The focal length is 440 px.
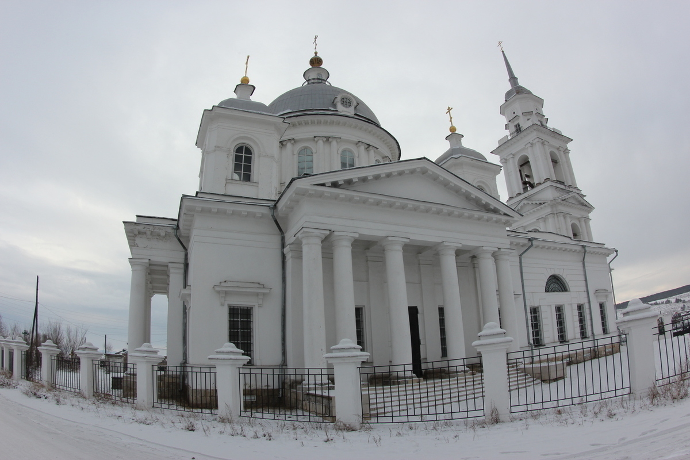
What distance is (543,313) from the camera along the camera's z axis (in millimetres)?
19844

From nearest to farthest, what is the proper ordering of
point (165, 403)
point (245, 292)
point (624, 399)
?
point (624, 399) → point (165, 403) → point (245, 292)

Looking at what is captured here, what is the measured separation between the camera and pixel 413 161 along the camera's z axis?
14.5m

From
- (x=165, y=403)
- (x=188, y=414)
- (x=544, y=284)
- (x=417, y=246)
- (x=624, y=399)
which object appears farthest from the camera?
(x=544, y=284)

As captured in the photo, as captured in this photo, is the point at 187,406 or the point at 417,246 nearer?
the point at 187,406

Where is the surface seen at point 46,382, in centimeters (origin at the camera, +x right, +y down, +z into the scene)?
(-946, 482, 1409)

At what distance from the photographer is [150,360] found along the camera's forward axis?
33.8ft

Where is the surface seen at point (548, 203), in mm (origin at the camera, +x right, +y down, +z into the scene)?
(12130, -1596, 26547)

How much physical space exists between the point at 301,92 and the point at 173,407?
16.2 metres

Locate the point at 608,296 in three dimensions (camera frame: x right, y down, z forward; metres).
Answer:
(13.51, 3.44, 22.84)

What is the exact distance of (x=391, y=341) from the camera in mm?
13727

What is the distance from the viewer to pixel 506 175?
3031cm

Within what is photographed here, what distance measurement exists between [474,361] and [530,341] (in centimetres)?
430

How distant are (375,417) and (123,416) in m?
5.14

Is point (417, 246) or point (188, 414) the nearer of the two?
point (188, 414)

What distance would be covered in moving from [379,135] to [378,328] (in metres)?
10.4

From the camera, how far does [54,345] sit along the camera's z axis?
14445mm

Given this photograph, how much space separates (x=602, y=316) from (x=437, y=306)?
468 inches

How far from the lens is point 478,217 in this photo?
15344mm

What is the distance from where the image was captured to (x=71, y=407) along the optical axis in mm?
10305

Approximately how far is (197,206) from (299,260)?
3.44 m

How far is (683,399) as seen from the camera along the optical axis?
6488mm

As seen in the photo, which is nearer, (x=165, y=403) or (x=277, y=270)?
(x=165, y=403)
